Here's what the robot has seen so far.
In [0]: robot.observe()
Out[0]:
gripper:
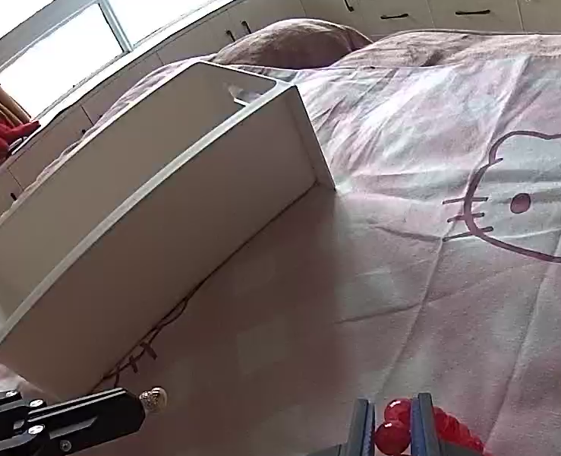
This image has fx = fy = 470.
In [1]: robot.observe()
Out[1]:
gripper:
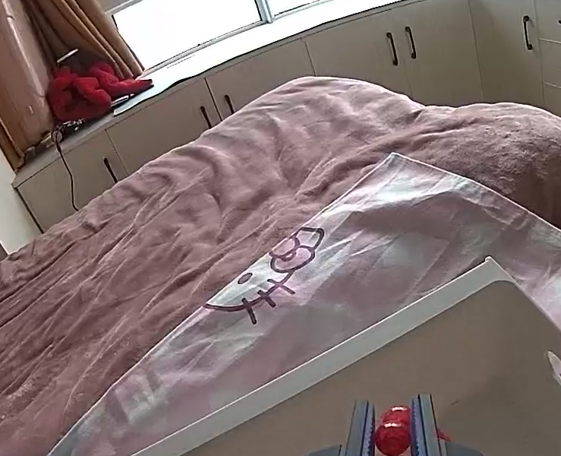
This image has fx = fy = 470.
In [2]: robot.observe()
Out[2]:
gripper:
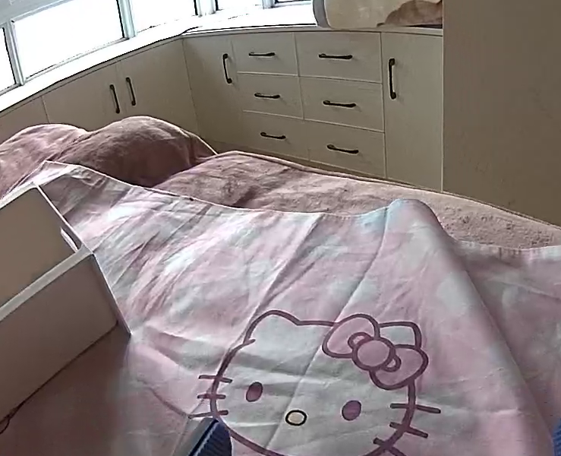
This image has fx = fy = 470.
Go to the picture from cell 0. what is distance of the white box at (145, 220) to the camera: 12.2 inches
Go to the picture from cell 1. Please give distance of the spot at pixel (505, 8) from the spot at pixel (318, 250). 59.5 inches
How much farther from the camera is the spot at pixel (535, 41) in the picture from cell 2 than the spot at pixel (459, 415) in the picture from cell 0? 21.1 inches
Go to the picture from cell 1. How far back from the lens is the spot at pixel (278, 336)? 14.2 inches
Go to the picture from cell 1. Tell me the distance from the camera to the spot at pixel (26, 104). 56.6 inches
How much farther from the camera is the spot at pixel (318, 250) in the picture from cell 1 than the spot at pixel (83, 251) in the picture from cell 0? 5.1 inches
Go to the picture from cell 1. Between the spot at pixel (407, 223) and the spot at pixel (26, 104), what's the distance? 59.9 inches
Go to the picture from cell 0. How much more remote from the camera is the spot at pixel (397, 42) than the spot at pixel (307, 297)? 10.7 inches
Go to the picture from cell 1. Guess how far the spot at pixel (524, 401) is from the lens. 9.8 inches
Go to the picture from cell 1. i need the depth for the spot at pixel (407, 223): 16.0 inches
